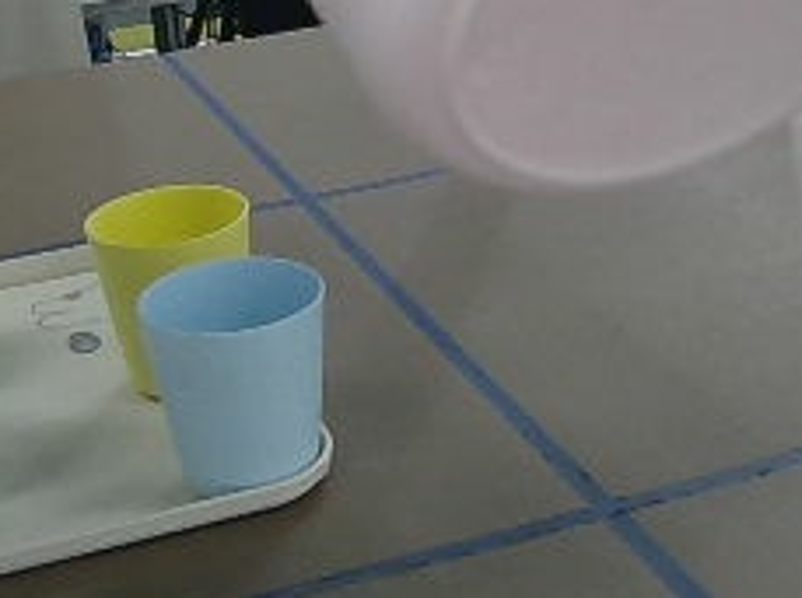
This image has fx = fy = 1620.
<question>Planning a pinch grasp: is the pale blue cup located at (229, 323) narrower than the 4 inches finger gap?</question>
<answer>Yes.</answer>
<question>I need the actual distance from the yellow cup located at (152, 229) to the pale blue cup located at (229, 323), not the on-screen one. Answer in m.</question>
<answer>Around 0.106 metres.</answer>
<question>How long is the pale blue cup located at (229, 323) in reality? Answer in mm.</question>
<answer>Around 96 millimetres.</answer>
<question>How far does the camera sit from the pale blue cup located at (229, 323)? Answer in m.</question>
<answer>Around 0.691 metres.</answer>
